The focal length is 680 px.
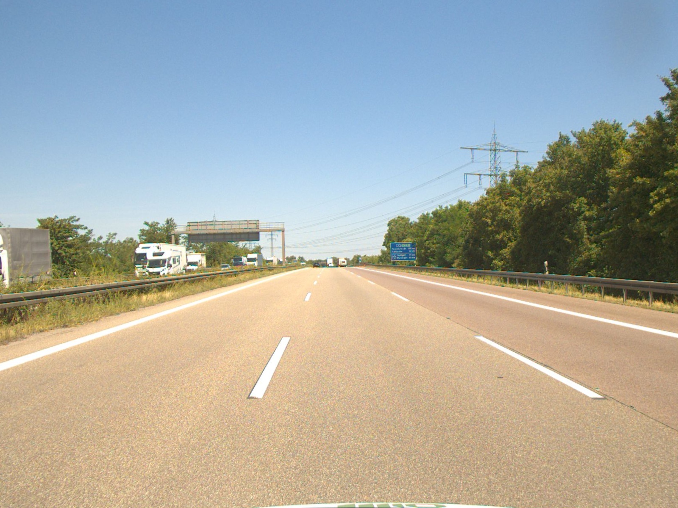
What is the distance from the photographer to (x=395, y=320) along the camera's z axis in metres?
17.2

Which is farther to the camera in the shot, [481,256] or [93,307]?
[481,256]

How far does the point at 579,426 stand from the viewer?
6157 mm

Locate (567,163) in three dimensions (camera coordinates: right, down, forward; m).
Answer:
(13.23, -5.01, 39.24)

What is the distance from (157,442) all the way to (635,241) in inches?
1105

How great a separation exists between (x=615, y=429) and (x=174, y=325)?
475 inches

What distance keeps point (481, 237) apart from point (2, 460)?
58827mm

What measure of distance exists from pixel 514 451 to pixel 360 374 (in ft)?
12.5

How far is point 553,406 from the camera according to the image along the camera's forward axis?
277 inches

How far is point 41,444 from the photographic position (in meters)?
5.82

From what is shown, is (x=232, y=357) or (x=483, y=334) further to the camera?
(x=483, y=334)

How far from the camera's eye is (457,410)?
22.7 feet

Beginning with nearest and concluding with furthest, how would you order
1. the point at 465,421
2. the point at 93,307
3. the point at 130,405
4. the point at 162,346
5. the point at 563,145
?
the point at 465,421, the point at 130,405, the point at 162,346, the point at 93,307, the point at 563,145

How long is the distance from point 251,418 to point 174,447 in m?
1.14

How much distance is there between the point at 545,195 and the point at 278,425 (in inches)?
1394

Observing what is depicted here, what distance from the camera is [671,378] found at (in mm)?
8461

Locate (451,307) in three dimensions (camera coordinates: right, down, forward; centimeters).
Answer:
(350, 160, 2121)

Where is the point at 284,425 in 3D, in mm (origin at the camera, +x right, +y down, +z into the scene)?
(-495, 1490, 6257)

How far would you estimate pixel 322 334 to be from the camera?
14.1 meters

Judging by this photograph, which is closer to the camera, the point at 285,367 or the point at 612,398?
the point at 612,398

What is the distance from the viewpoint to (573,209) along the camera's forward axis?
1513 inches

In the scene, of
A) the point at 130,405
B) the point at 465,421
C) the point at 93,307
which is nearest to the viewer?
the point at 465,421

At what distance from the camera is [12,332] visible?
14063 mm
